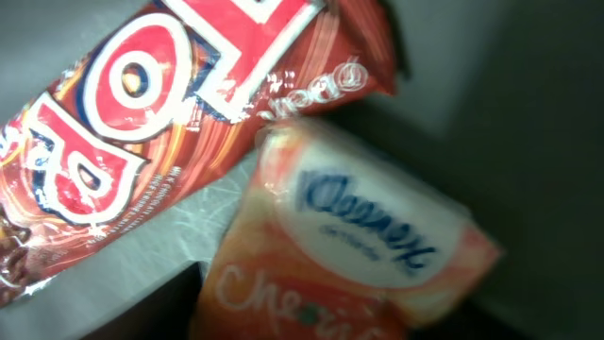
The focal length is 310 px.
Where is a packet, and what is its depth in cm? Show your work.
Pixel: (212, 67)
Opposite edges: (119, 28), (206, 185)
Apparent size = √((206 - 119)² + (185 - 28)²) = 179 px
True size ≈ 4.2 cm
Distance = focal length × true size / apparent size = 310 × 4.2 / 179 = 7.3 cm
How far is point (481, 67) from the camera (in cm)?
7.9
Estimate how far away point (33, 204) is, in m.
0.086
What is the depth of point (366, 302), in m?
0.062
